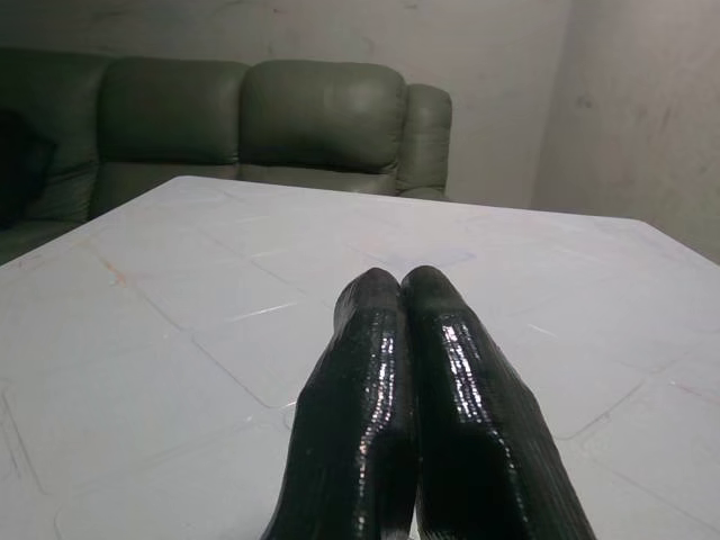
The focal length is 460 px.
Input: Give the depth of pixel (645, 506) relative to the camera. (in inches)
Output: 8.5in.
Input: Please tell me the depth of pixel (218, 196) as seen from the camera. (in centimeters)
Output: 81.2cm.
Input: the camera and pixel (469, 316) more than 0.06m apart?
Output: Yes.
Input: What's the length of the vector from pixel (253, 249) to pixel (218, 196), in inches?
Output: 14.1in.
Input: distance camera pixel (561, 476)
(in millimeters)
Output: 60mm.
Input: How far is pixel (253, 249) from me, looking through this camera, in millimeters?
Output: 498mm.
